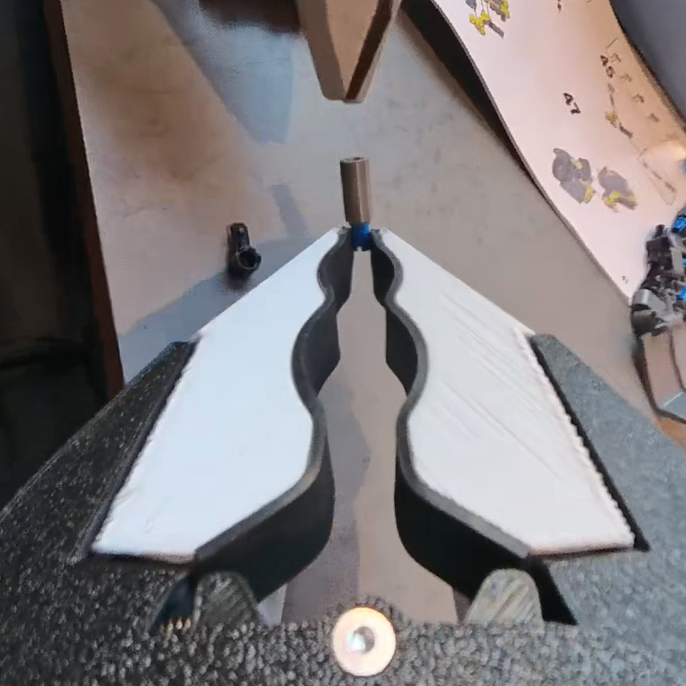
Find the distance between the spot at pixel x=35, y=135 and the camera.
220 mm
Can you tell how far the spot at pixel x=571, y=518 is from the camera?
69 mm
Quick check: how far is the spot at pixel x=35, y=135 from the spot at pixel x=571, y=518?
240 mm
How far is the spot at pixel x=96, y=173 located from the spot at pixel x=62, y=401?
107 mm
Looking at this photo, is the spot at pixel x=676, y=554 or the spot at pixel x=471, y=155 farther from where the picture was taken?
The spot at pixel x=471, y=155
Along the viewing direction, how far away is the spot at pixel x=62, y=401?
218 mm
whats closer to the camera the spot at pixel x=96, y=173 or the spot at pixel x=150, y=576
The spot at pixel x=150, y=576
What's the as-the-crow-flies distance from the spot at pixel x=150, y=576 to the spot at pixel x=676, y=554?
60 mm
